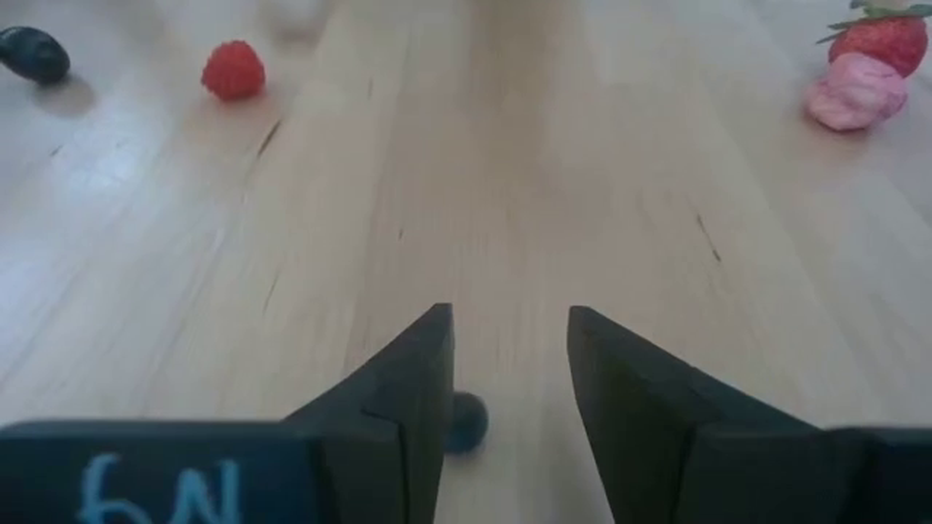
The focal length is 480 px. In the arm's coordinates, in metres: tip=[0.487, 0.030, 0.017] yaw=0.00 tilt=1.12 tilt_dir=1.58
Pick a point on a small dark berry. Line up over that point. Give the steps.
Small dark berry: pixel (466, 422)
Where the gripper would land: (506, 388)
Error right in the image ≈ -0.010 m
Error up in the image ≈ -0.011 m
Image right, in the arm's axes = (cos(yaw), sin(yaw)) = (cos(0.00), sin(0.00)) = (1.000, 0.000)
Image up, in the arm's axes = (-sin(yaw), cos(yaw)) = (0.000, 1.000)
Move = error right × image right + error up × image up = -0.010 × (1.000, 0.000) + (-0.011) × (0.000, 1.000) = (-0.010, -0.011) m
Goal = tip + move = (0.487, 0.030) + (-0.010, -0.011) = (0.477, 0.019) m
Length of the move = √((-0.010)² + (-0.011)²) = 0.015 m
Already lined up (within 0.02 m)? 0.015 < 0.02, so yes
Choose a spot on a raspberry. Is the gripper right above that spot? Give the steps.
Raspberry: pixel (232, 69)
Where the gripper would land: (506, 388)
Error right in the image ≈ -0.114 m
Error up in the image ≈ 0.144 m
Image right, in the arm's axes = (cos(yaw), sin(yaw)) = (cos(0.00), sin(0.00)) = (1.000, 0.000)
Image up, in the arm's axes = (-sin(yaw), cos(yaw)) = (0.000, 1.000)
Move = error right × image right + error up × image up = -0.114 × (1.000, 0.000) + 0.144 × (0.000, 1.000) = (-0.114, 0.144) m
Goal = tip + move = (0.487, 0.030) + (-0.114, 0.144) = (0.373, 0.174) m
Length of the move = √((-0.114)² + 0.144²) = 0.184 m
Lined up (within 0.02 m)? 0.184 ≥ 0.02, so no
